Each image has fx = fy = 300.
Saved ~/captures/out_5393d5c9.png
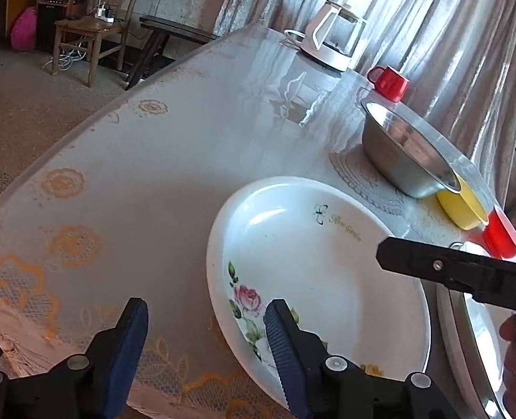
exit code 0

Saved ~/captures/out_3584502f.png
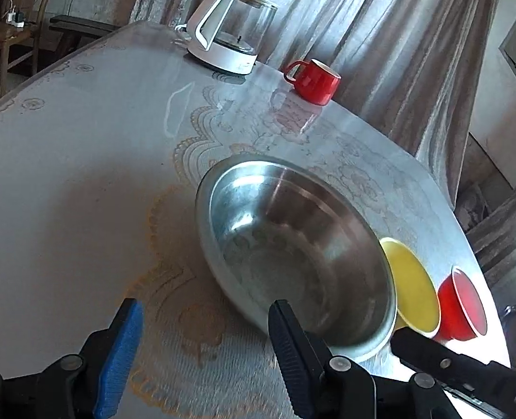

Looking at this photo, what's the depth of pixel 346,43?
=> The depth of pixel 346,43 is 151.6 cm.
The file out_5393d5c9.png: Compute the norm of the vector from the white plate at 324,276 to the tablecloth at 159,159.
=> The distance separating the white plate at 324,276 and the tablecloth at 159,159 is roughly 13.5 cm.
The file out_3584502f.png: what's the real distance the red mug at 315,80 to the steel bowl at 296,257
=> The steel bowl at 296,257 lies at a distance from the red mug at 315,80 of about 48.7 cm.
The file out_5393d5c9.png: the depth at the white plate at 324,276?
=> By my estimate, the white plate at 324,276 is 18.2 cm from the camera.
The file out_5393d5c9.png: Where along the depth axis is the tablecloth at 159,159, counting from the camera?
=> The depth of the tablecloth at 159,159 is 19.7 cm.
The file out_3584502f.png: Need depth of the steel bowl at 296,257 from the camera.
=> Relative to the camera, the steel bowl at 296,257 sits at a depth of 25.8 cm.
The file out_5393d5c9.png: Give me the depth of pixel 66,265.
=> The z-distance from the camera to pixel 66,265 is 12.0 cm.
